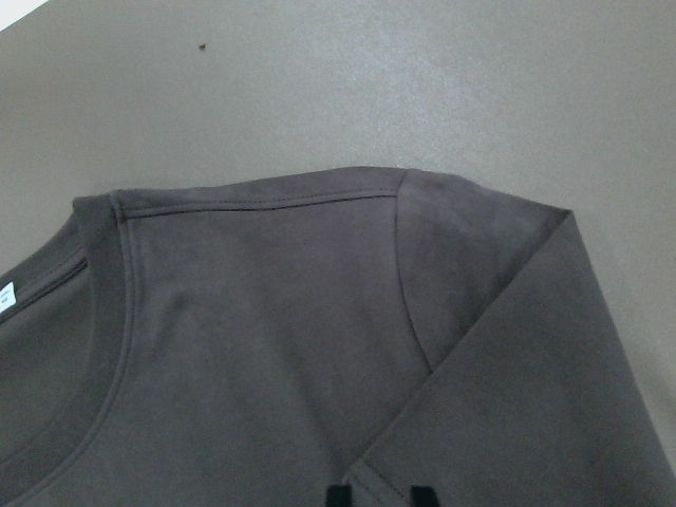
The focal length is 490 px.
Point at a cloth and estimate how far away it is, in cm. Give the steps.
Pixel: (381, 332)
Opposite edges: (338, 168), (338, 483)
Size in the image = 483 − 168 = 315 px
Real size ≈ 13.0 cm
Depth = focal length × real size ÷ size in the image = 490 × 13.0 ÷ 315 = 20.2 cm
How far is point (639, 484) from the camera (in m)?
0.171
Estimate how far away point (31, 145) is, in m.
0.248
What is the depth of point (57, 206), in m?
0.238
